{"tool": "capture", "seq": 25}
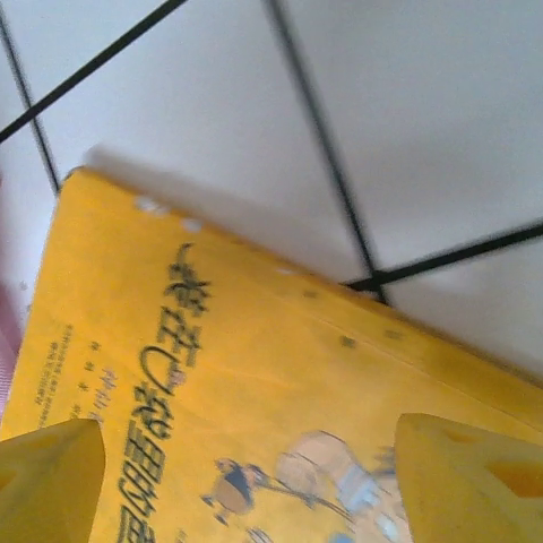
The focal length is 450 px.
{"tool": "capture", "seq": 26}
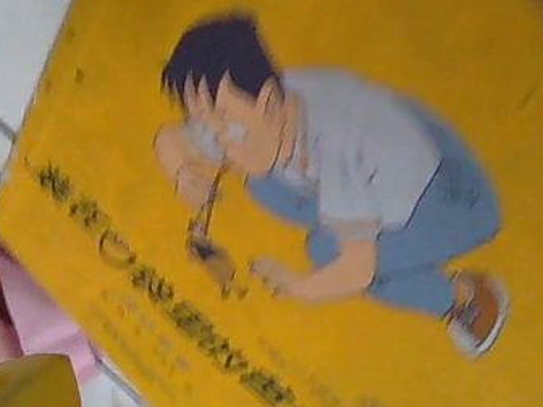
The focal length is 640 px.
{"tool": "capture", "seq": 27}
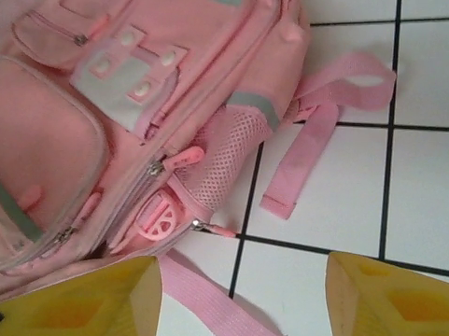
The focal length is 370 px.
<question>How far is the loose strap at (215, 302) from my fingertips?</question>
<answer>20 centimetres</answer>
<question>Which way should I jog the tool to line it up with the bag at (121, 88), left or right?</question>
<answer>Left</answer>
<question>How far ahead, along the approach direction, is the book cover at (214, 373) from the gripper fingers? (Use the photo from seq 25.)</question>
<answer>4 centimetres</answer>
